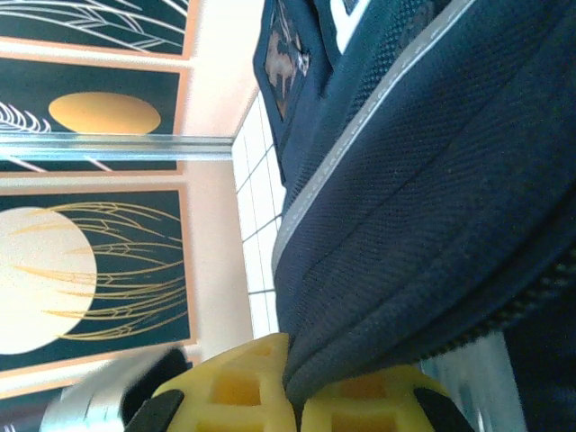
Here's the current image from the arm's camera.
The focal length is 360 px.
(1) How far from the camera would you say pixel (54, 258) is? Reply in plain English.
Solution: That's 65.0cm.
(2) Compared with pixel (253, 13), is pixel (68, 361) closer to the camera? True or false?
Solution: false
(3) Point to any painted wall panels, then give the depth in centimeters.
Solution: (99, 113), 62.2cm
